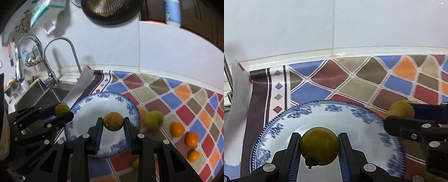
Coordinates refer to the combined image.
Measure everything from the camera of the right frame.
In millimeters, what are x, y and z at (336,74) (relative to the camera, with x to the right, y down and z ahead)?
(1, -39, 382)

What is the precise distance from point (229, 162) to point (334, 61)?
0.297m

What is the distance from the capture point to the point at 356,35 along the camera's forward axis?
0.380 metres

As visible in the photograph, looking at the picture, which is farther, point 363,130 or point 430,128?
point 363,130

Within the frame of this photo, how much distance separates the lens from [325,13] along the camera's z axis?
32.5cm

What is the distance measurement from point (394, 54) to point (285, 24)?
29.0 cm

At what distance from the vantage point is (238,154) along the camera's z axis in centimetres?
20.8

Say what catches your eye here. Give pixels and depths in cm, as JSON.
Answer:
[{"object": "yellow-green fruit", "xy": [320, 146], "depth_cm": 10.3}]

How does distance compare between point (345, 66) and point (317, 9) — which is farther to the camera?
point (345, 66)

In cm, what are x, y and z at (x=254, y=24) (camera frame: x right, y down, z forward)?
(-16.5, -14.1, 28.9)

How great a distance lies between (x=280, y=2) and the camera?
0.281 m

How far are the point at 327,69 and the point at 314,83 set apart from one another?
4.3cm

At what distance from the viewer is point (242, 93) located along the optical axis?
10.68 inches

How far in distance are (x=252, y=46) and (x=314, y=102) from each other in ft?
0.613

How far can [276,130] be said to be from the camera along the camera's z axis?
0.240 metres

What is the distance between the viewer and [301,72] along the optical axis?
0.355m

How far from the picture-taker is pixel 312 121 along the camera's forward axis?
0.877 ft

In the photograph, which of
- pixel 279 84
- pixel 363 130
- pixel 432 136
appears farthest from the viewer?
pixel 279 84
